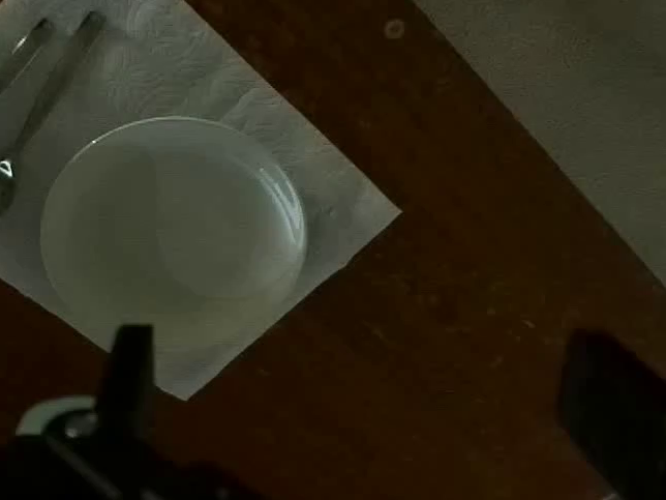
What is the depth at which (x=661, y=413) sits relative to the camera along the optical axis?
0.136 metres

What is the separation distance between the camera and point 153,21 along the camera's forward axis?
1.787ft

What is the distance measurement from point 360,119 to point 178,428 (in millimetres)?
358

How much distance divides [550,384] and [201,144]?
44.8 centimetres

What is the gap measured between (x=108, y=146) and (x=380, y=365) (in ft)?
1.137

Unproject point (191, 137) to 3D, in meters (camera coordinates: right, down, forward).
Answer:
(-0.107, -0.085, 0.566)

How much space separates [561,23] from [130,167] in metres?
0.970

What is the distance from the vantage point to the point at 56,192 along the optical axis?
0.559 meters

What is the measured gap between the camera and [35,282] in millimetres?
632

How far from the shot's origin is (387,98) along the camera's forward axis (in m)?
0.613

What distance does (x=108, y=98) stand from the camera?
1.848ft

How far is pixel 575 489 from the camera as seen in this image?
897 millimetres

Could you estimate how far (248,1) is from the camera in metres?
0.554

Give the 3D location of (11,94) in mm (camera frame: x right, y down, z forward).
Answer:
(-241, -118, 547)

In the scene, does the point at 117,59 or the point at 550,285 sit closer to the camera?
the point at 117,59

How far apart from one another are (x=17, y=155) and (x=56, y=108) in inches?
2.02

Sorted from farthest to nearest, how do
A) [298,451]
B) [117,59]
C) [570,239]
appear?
[298,451] > [570,239] > [117,59]

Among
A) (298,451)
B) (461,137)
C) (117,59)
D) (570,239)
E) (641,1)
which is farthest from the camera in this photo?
(641,1)

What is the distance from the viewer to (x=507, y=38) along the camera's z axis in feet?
4.353

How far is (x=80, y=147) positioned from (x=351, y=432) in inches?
16.01

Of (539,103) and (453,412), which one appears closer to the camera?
(453,412)

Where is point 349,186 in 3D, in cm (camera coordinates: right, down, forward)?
(1.2, -5.2, 64.1)

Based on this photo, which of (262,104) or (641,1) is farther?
(641,1)
